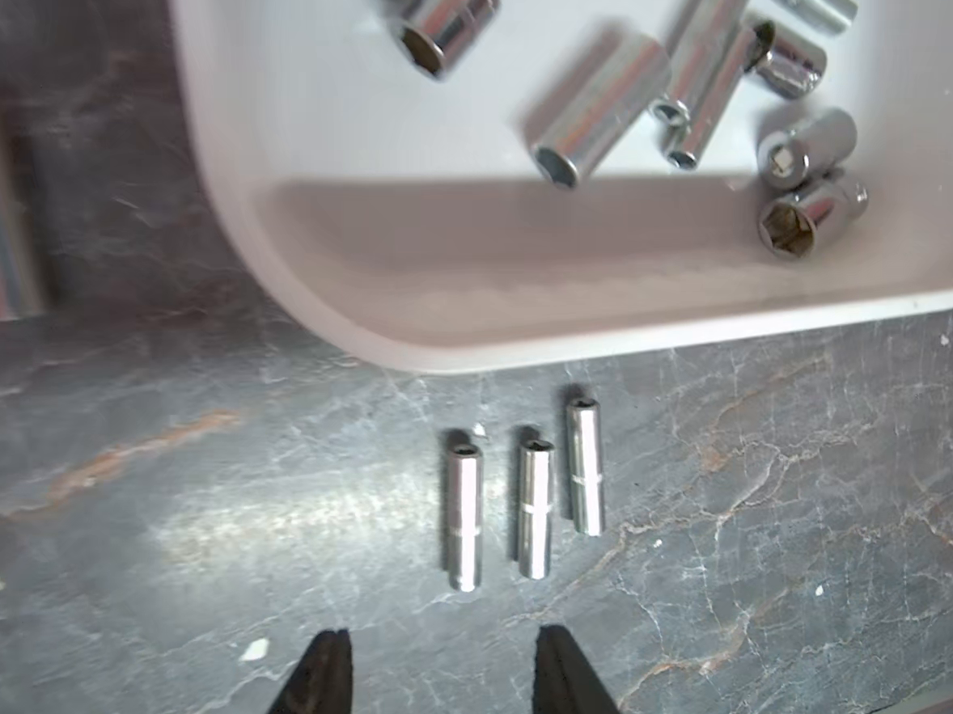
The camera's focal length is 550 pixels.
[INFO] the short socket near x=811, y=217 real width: 2.2 cm
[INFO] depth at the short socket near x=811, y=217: 19.5 cm
